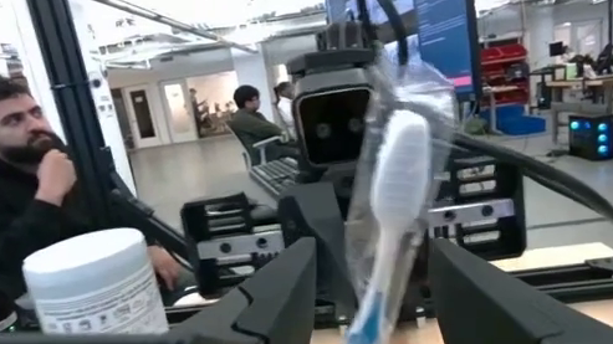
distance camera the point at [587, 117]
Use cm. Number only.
404.8
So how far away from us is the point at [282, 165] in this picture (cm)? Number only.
131.4
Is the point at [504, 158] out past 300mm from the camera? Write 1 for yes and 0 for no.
0
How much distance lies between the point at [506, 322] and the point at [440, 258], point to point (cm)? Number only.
3.0
